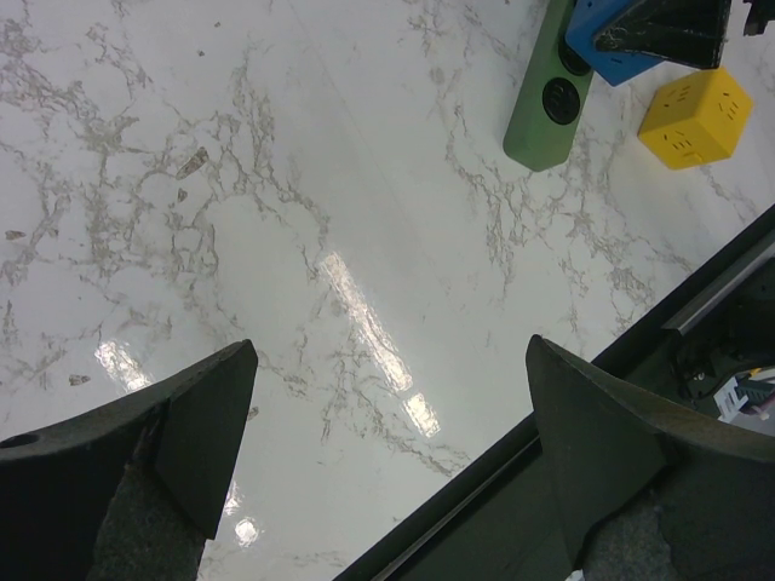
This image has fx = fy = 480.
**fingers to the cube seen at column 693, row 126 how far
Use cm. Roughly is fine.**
Distance is 40 cm.

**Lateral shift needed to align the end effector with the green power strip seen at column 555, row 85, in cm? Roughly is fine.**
About 13 cm right.

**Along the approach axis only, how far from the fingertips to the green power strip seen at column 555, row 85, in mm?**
Approximately 282 mm.

